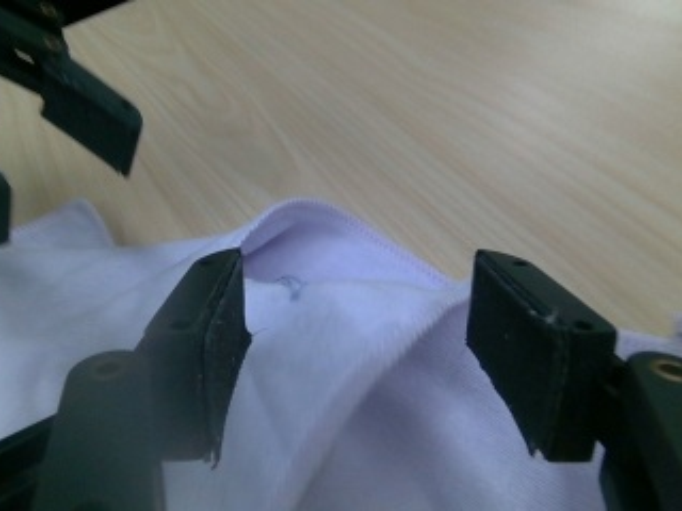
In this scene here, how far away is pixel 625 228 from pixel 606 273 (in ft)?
0.090

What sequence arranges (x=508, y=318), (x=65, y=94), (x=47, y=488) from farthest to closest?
(x=65, y=94), (x=508, y=318), (x=47, y=488)

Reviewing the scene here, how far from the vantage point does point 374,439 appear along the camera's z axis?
0.537ft

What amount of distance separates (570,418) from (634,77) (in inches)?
10.48

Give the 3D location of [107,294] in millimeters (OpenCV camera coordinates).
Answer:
(-108, 18, 208)

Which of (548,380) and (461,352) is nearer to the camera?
(548,380)

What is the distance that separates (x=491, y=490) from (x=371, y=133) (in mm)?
186

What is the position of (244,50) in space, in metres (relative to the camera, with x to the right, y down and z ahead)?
(-0.070, -0.149, 0.331)

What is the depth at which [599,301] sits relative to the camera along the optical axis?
0.625ft

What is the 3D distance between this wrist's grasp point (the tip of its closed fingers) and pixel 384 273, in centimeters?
9.6

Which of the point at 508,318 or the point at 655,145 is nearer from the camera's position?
the point at 508,318

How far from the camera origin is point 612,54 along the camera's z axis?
0.283 meters

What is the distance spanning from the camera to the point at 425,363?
17.5 cm

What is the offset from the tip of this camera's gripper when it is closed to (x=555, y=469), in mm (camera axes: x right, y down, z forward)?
(67, 64, 42)

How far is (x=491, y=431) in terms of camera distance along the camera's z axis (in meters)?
0.162

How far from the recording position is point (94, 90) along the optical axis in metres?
0.150

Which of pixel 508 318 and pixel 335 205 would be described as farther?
pixel 335 205

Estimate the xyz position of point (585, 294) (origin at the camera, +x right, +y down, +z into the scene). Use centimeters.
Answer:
(9.9, 1.6, 19.3)

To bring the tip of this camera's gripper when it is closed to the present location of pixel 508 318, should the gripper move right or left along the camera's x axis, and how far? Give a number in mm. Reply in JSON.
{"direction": "right", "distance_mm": 28}

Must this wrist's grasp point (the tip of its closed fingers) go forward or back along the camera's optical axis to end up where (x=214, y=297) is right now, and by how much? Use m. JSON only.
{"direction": "back", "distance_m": 0.033}

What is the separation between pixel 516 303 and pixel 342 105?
0.223 m

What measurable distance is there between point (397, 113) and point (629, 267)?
0.470 ft

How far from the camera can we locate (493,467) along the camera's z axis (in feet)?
0.515

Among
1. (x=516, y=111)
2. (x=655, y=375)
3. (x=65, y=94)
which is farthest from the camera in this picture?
(x=516, y=111)

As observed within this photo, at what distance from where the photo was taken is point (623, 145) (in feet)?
0.782

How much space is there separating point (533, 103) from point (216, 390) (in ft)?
0.831

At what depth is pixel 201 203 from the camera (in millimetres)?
244
